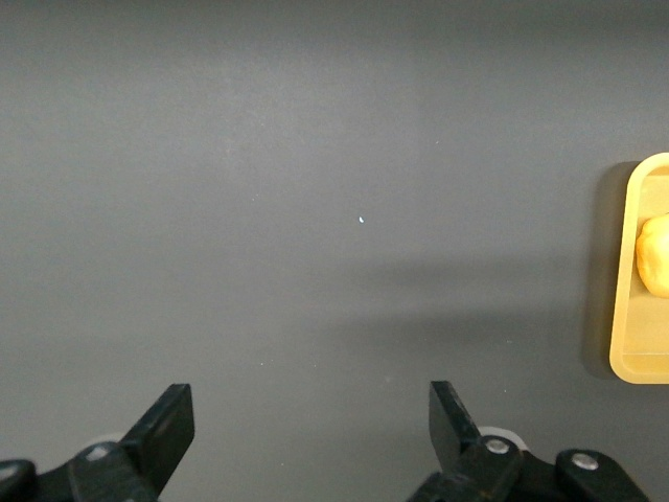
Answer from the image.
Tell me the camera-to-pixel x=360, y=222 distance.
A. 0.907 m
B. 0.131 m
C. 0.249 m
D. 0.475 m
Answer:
D
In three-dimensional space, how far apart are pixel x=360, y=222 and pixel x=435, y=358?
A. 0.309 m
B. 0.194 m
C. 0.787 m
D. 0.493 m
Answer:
B
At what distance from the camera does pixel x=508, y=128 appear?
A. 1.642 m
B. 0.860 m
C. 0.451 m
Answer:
C
